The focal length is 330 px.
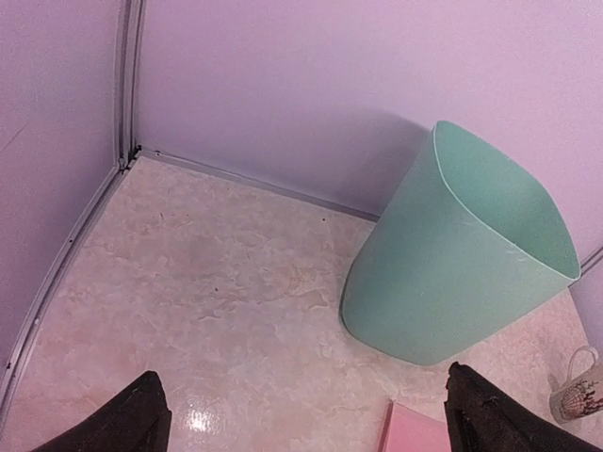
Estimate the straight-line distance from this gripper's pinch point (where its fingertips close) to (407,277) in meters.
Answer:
0.25

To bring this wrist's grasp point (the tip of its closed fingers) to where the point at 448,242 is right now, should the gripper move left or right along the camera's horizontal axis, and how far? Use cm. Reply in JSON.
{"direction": "right", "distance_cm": 12.5}

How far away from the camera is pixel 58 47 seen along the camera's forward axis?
25.5 centimetres

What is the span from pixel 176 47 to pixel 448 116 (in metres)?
0.43

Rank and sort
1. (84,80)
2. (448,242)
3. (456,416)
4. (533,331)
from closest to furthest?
1. (456,416)
2. (448,242)
3. (84,80)
4. (533,331)

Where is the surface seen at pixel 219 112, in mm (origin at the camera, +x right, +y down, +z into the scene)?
(-133, -183, 503)

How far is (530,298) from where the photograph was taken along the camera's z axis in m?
0.27

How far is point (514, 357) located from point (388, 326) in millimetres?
339

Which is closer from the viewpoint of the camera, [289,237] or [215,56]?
[215,56]

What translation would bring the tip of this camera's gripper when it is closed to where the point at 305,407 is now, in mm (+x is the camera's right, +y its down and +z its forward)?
(3, 161, 257)

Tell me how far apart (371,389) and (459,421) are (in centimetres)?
34.7

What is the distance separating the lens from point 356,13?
37.8 cm

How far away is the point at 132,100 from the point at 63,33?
22.1 cm

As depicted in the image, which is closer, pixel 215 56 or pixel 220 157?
pixel 215 56

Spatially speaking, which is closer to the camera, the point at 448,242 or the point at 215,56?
the point at 448,242

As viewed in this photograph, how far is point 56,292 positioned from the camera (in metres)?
0.33

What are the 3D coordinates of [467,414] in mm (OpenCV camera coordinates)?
(49, 55, 79)

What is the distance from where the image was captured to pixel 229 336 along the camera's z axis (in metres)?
0.38

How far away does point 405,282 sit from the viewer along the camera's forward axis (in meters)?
0.33

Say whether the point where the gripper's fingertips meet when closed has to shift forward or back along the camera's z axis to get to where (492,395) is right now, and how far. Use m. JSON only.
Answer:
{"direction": "back", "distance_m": 0.024}

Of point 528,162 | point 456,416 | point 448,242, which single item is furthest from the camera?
point 528,162

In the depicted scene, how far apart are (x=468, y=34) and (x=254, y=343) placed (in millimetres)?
508

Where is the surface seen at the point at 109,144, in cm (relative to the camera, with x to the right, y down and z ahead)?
(-32.7, -13.9, 48.9)

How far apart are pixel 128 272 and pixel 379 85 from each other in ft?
1.43

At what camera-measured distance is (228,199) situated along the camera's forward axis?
53.2cm

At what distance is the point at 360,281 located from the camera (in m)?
0.42

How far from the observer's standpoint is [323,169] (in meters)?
0.57
